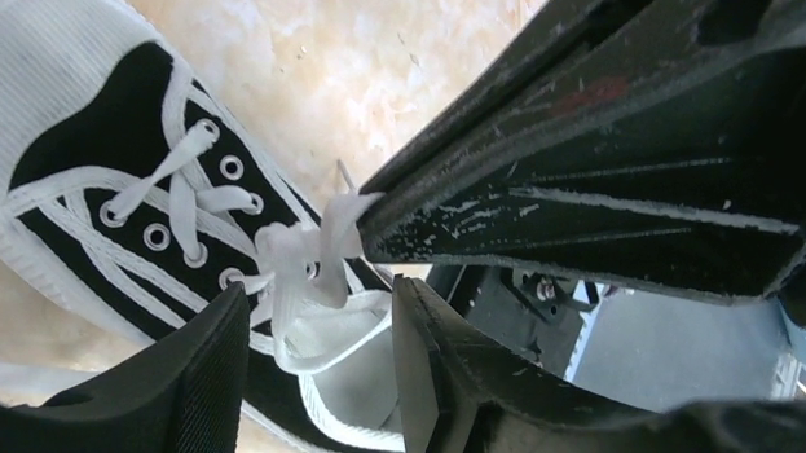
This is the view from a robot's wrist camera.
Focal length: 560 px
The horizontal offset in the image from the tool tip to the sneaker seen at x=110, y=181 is 7.1 cm left.
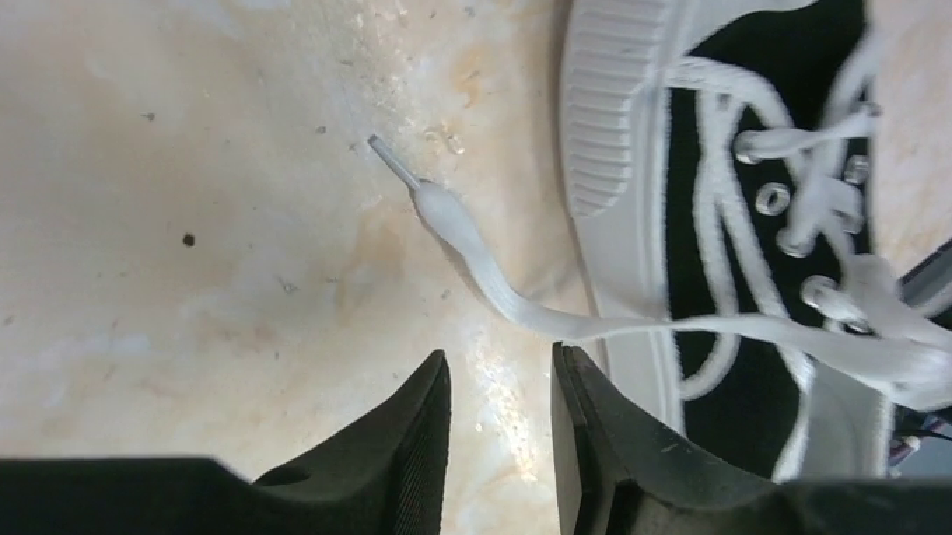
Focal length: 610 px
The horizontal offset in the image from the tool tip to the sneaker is 5.3 cm right.
